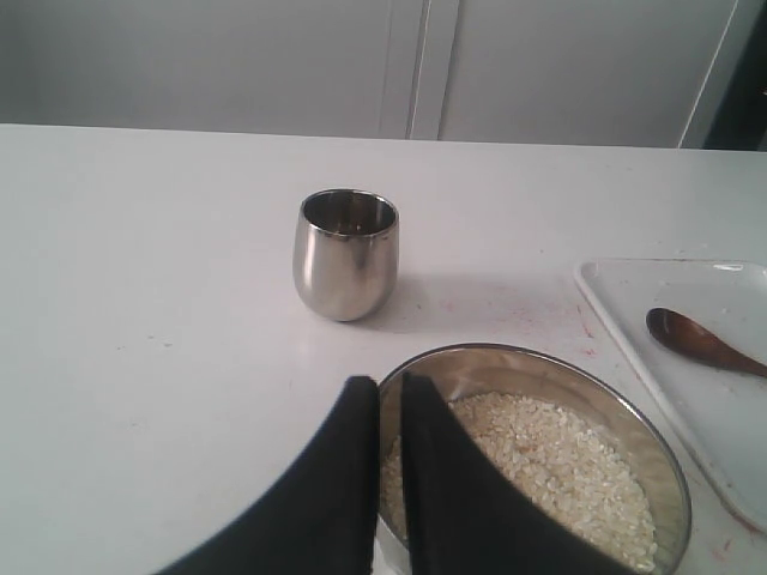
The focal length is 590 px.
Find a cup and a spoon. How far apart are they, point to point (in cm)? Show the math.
Cup: pixel (344, 254), depth: about 42.3 cm
Spoon: pixel (701, 342), depth: about 47.0 cm
Gap across the image: about 28.7 cm
Depth gap = 47.0 - 42.3 = 4.7 cm
Distance = sqrt(gap across the image^2 + depth gap^2) = sqrt(28.7^2 + 4.7^2) = 29.1 cm
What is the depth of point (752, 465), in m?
0.385
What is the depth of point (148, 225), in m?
0.565
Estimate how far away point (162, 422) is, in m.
0.374
